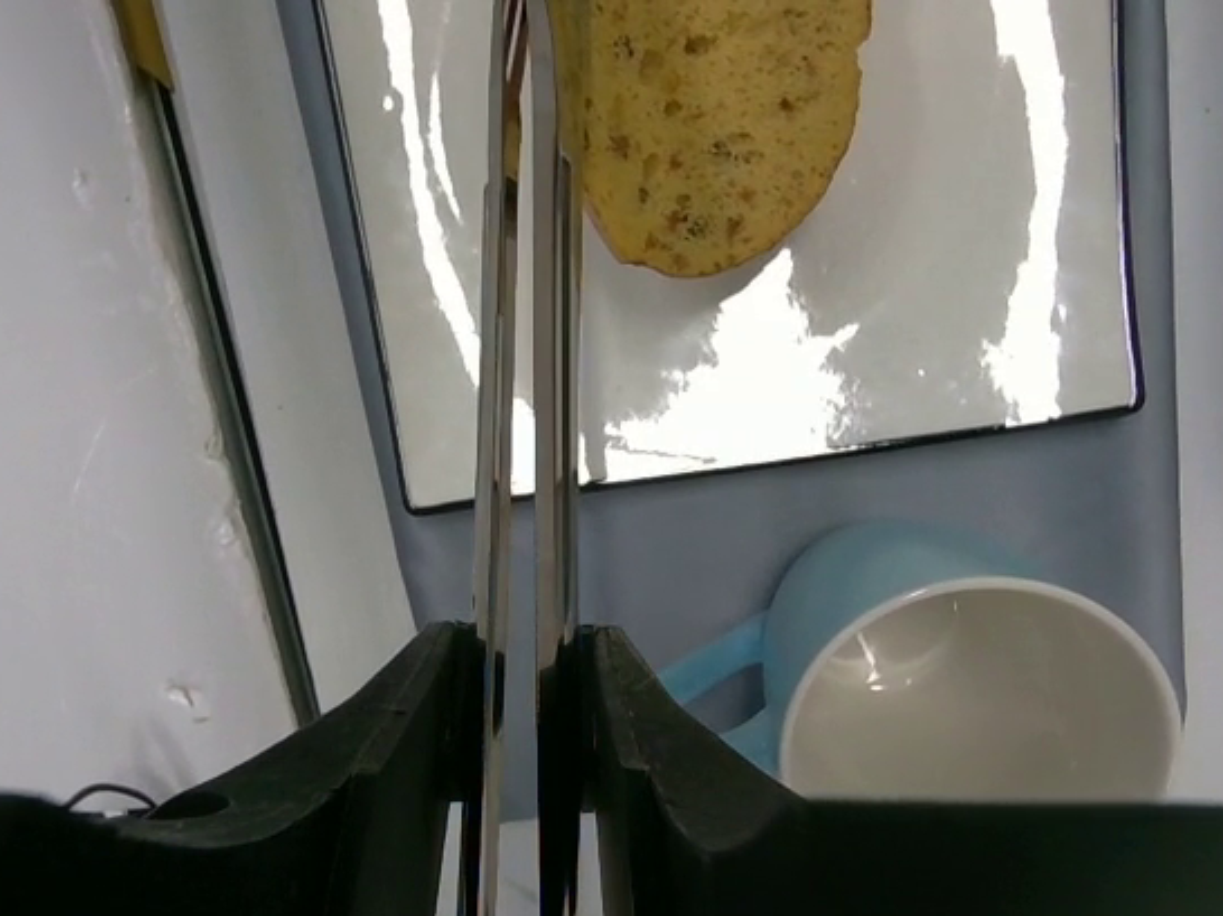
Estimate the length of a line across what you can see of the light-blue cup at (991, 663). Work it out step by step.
Real span ≈ 11.7 cm
Endpoints: (684, 658), (1163, 667)
Span in the image = √((1163 − 684)² + (667 − 658)²) = 479 px
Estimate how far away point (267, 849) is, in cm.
5.4
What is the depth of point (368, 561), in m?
0.30
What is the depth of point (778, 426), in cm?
26.2
